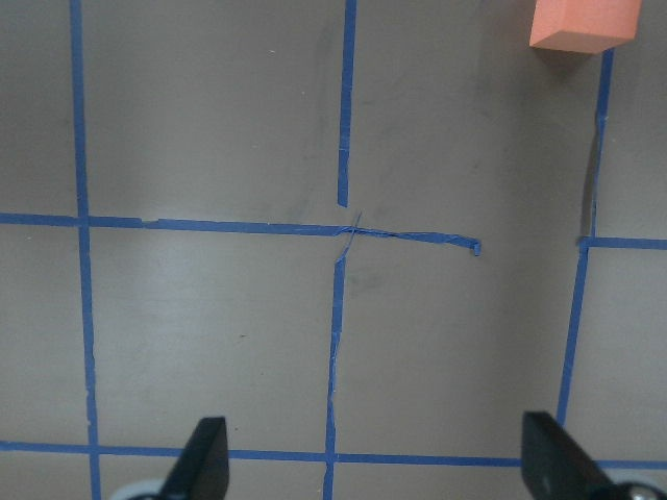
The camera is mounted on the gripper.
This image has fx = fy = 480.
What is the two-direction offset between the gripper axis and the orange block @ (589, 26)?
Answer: Right by 18.5 cm, up by 21.1 cm
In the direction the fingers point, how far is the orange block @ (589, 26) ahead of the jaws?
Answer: 24.2 cm
